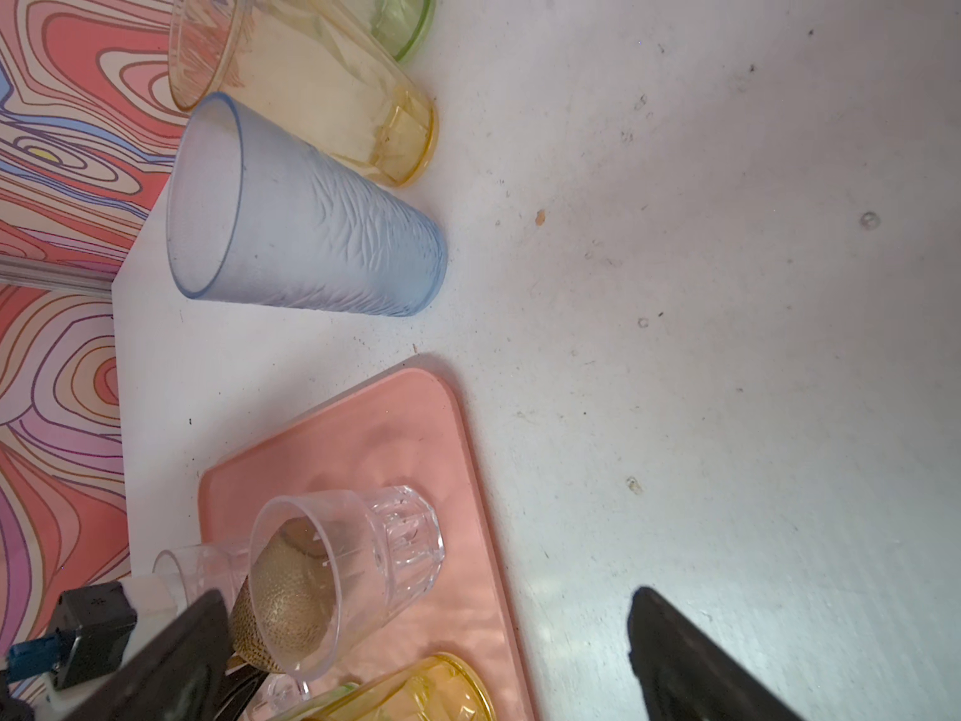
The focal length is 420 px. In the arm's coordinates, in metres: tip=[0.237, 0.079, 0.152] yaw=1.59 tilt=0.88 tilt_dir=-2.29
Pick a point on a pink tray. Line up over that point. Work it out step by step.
Pink tray: at (385, 438)
Where the gripper would land: (612, 504)
Error right in the picture ≈ -0.153 m
Error up in the picture ≈ 0.024 m
Picture right, in the arm's axes = (cos(yaw), sin(yaw)) = (cos(1.59), sin(1.59)) = (-0.019, 1.000)
Picture up, in the arm's axes = (-sin(yaw), cos(yaw)) = (-1.000, -0.019)
Move = error right × picture right + error up × picture up = -0.153 × (-0.019, 1.000) + 0.024 × (-1.000, -0.019) = (-0.021, -0.153) m
Target = tip + move = (0.237, 0.079) + (-0.021, -0.153) = (0.216, -0.074) m
Length of the move = √((-0.021)² + (-0.153)²) = 0.154 m
Lined up to begin with (within 0.02 m)? 0.154 ≥ 0.02, so no
